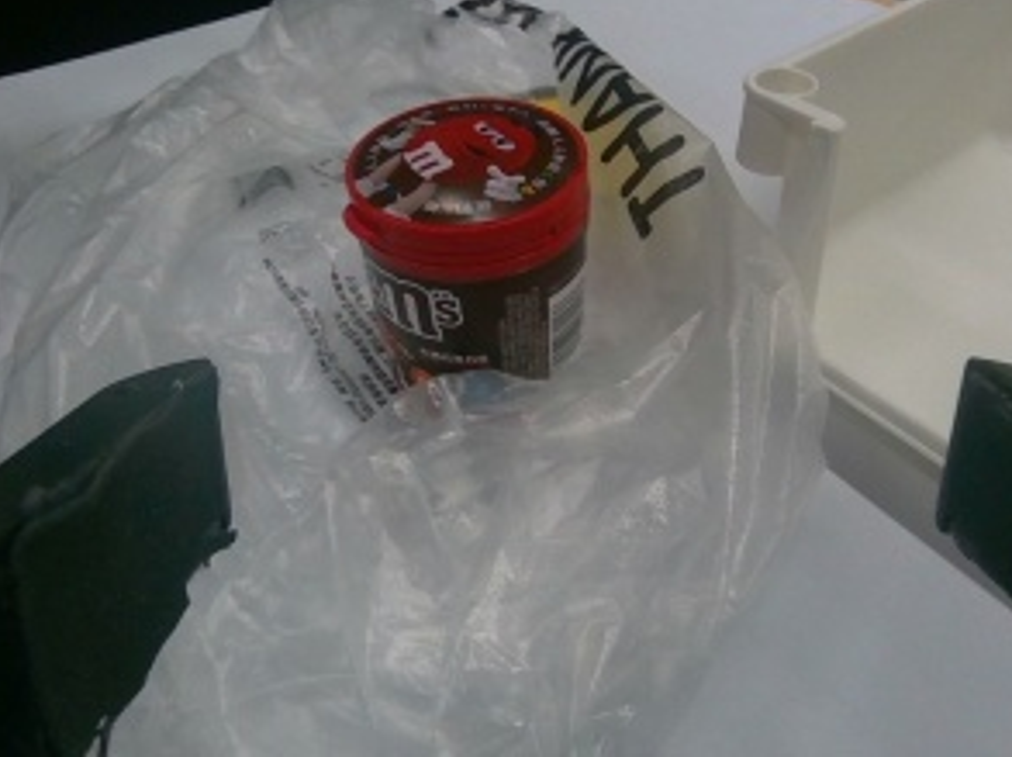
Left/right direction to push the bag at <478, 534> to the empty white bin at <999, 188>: right.
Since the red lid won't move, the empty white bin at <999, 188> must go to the left in the image to meet it.
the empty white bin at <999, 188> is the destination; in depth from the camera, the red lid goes farther
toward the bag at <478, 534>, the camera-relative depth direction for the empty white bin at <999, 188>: closer
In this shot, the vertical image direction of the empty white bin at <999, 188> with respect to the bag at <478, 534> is up.
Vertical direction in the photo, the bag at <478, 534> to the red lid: up.
